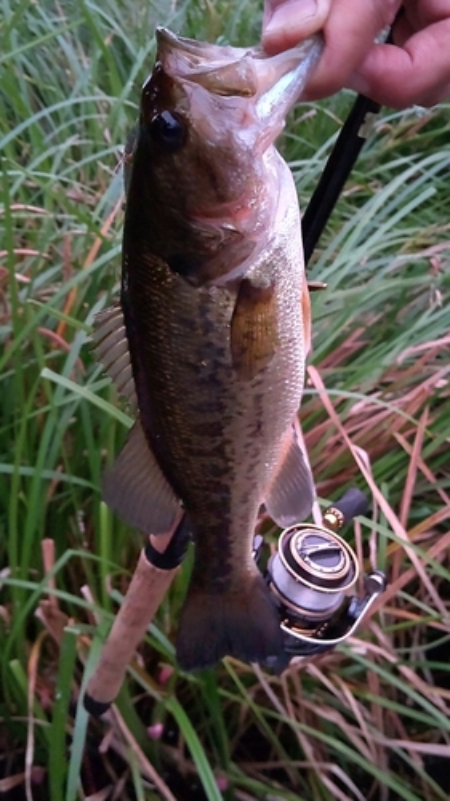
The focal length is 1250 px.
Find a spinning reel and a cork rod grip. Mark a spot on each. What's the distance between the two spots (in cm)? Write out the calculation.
Spinning reel: pixel (319, 582), depth ≈ 76.9 cm
Cork rod grip: pixel (127, 633), depth ≈ 77.4 cm
Offset across the image ≈ 12.3 cm
Depth offset = 77.4 - 76.9 = 0.5 cm
Distance = √(offset across the image² + depth offset²) = √(12.3² + 0.5²) = 12.3 cm
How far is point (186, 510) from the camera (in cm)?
69.3
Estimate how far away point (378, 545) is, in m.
0.945
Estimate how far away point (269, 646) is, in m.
0.733
